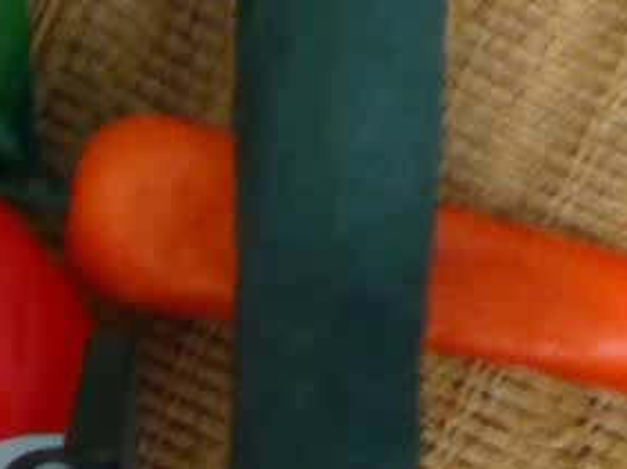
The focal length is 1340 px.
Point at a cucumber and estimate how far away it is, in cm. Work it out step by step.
Position in the image: (354, 83)
Edge pixels: (235, 121), (442, 132)
Apparent size = √((442 − 235)² + (132 − 121)²) = 207 px
Actual size ≈ 3.6 cm
Depth = focal length × actual size / apparent size = 1340 × 3.6 / 207 = 23.3 cm
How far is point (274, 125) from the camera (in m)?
0.23
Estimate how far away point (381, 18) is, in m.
0.23
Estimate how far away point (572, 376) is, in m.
0.27
